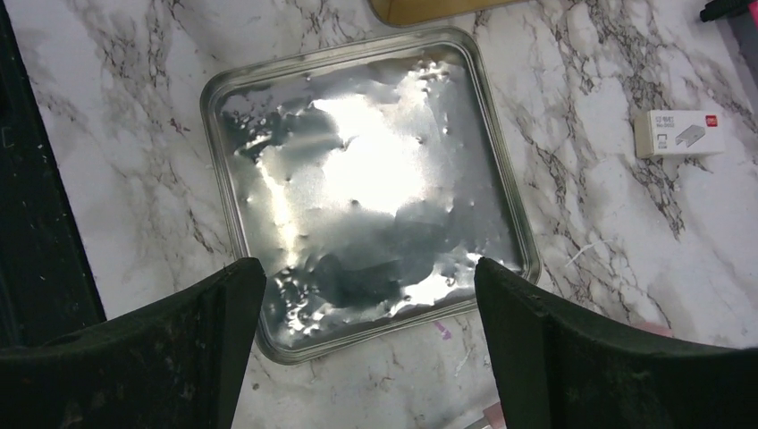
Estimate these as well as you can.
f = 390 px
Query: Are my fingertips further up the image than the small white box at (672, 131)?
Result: No.
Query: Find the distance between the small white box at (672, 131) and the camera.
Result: Depth: 26.4 centimeters.
